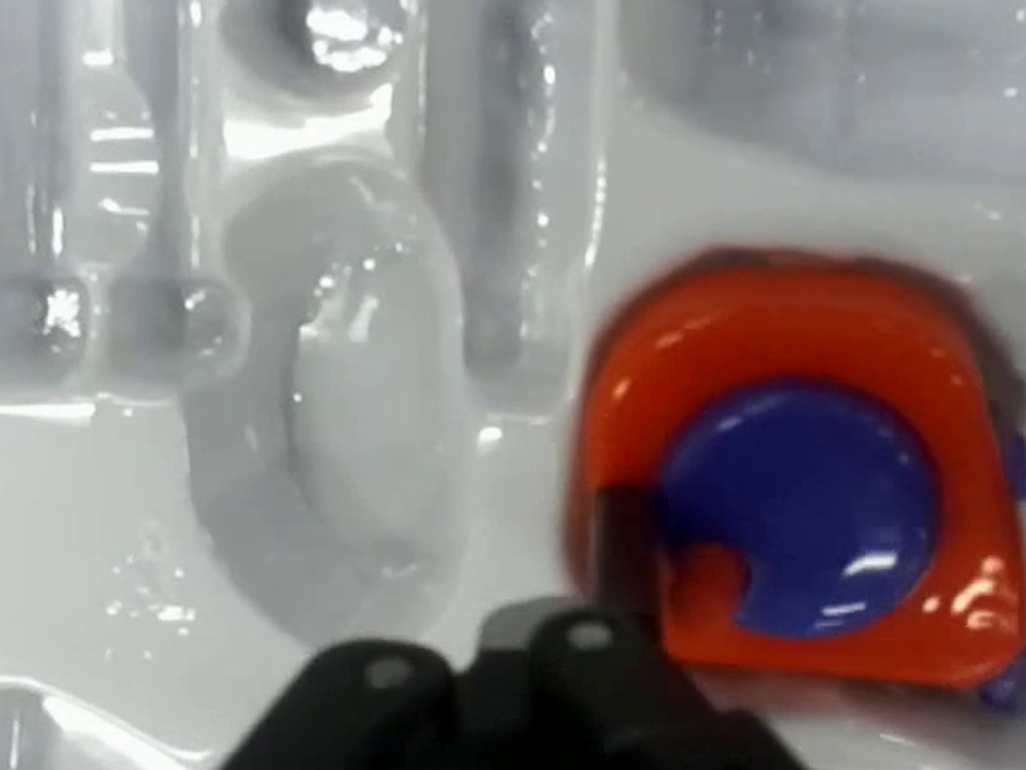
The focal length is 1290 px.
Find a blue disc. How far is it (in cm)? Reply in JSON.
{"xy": [801, 476], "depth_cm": 15.7}
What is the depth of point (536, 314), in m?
0.174
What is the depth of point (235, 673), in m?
0.187
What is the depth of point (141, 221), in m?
0.180
